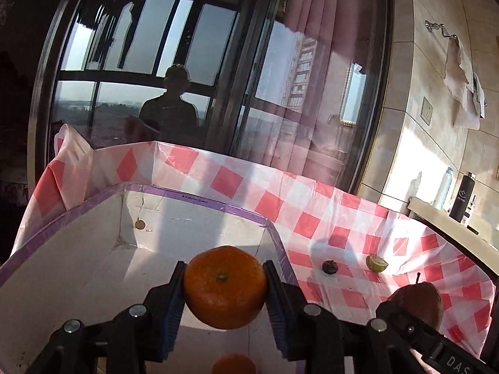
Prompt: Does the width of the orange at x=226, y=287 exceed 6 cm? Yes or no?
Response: no

